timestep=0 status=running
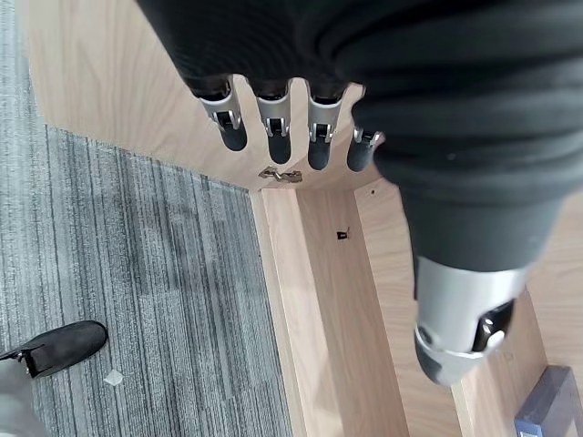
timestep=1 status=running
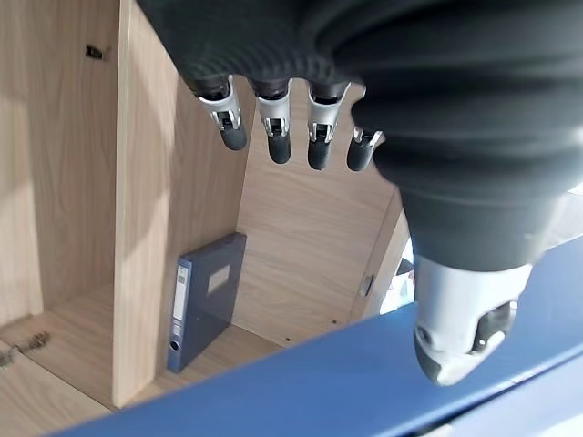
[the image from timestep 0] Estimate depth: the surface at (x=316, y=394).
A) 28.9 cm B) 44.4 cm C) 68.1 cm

C

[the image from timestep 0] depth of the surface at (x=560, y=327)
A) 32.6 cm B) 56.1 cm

B

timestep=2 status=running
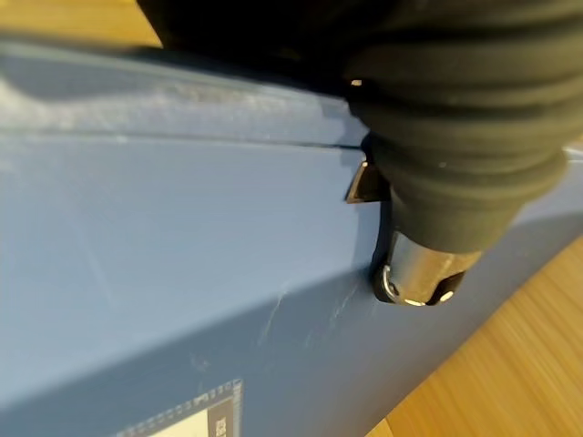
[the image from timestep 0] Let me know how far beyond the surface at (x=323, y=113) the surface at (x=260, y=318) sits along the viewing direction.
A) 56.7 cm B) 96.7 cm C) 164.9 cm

A

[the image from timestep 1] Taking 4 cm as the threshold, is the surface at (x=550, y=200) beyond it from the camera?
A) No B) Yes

B

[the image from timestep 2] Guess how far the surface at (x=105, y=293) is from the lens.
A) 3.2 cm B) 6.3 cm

B

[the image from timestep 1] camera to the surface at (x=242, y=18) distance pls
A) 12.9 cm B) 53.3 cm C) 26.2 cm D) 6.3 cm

D

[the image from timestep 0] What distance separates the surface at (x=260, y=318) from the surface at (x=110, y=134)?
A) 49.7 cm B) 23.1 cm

A

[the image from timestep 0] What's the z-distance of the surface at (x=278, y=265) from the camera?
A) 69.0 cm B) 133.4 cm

A

